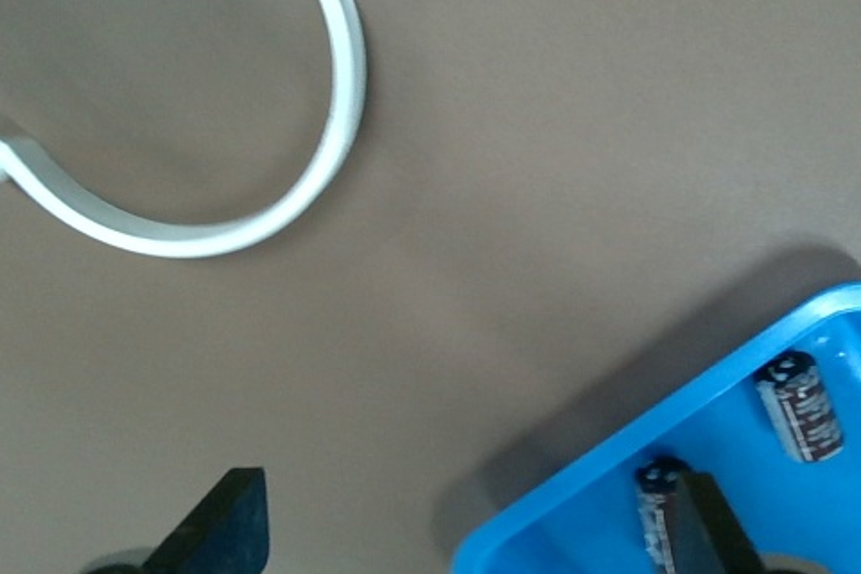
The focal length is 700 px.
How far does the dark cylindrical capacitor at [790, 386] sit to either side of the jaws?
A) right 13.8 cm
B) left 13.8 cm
A)
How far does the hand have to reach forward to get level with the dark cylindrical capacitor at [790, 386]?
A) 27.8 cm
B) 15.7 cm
B)
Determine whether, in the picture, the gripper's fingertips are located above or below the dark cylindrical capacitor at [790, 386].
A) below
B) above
A)
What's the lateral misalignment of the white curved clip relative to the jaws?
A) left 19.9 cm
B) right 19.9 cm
A)
